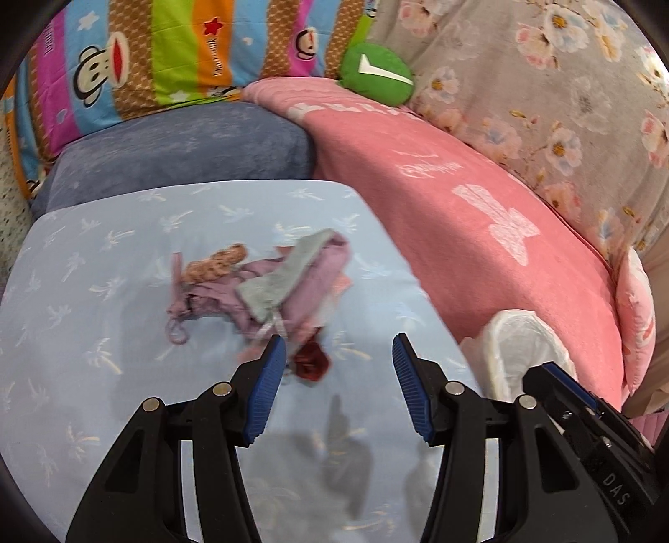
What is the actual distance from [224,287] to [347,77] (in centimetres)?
111.5

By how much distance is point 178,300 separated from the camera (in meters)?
0.211

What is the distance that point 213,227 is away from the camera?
0.303 m

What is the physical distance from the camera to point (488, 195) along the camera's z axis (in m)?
0.546

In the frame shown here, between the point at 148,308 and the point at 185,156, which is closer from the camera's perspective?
the point at 148,308

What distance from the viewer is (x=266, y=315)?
18.2cm

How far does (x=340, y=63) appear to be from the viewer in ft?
2.812

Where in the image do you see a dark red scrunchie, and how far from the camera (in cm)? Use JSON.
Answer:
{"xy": [310, 364], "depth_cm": 19.5}

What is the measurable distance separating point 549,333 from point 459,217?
0.889 ft

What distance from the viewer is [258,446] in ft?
0.550

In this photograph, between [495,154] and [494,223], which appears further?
[495,154]

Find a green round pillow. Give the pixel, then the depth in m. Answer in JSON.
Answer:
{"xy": [376, 75], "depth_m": 0.862}

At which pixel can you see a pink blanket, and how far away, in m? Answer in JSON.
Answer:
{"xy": [460, 201], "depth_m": 0.448}

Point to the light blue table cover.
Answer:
(84, 334)

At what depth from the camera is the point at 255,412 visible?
0.074 meters

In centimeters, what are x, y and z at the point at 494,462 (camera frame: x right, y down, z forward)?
(17.2, 21.2, 19.0)

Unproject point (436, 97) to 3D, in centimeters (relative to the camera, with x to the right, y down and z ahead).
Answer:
(41.6, -76.2, 86.2)

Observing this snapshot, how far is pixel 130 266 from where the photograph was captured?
23.0 centimetres

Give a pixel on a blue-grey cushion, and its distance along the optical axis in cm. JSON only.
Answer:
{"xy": [188, 146], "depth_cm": 44.8}

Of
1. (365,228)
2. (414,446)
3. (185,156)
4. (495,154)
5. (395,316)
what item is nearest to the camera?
(414,446)

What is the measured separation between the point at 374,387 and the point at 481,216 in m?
0.383

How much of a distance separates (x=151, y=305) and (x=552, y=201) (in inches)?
46.62
